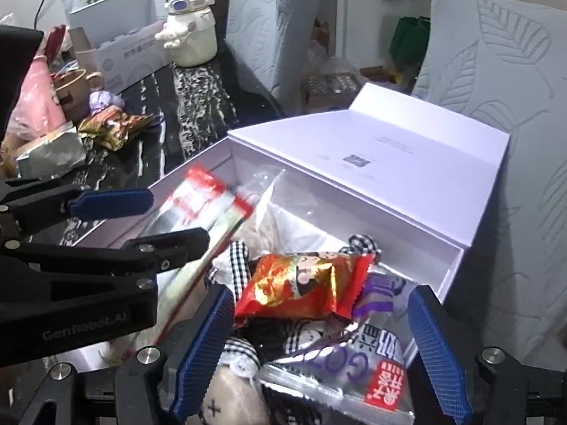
Toward the box @ (400, 169): must the packet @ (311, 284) shift left or right in the frame? -> right
Does the packet span less than 0.071 m in width? -> yes
Toward the packet, does the box @ (400, 169) need to move up or down in the image? -> down
Depth relative to the camera, the packet vs the box @ (400, 169): closer or farther? -> closer
